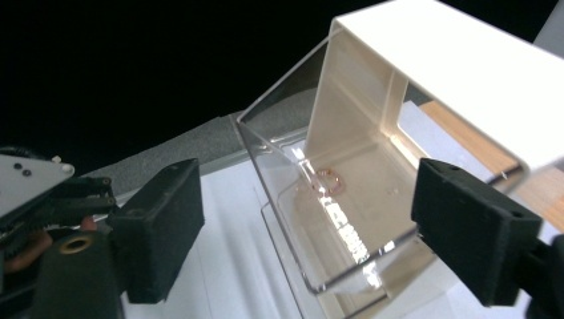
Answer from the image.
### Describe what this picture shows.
A gripper with two black fingers is near a tilted clear and cream container, which has a small reddish loop visible in it, above a white surface with a dark background.

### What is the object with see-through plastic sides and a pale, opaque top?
It is a box-like container, partly clear and partly cream-coloured.

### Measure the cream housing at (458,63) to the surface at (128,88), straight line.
105.3 centimetres

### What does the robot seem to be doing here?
It seems to be reaching for or handling a container with its gripper.

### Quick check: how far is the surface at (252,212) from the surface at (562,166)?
31.8 centimetres

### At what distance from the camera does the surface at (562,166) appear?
10.6 centimetres

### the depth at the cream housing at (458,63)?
14.3 centimetres

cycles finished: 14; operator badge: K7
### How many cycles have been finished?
14 cycles have been finished.

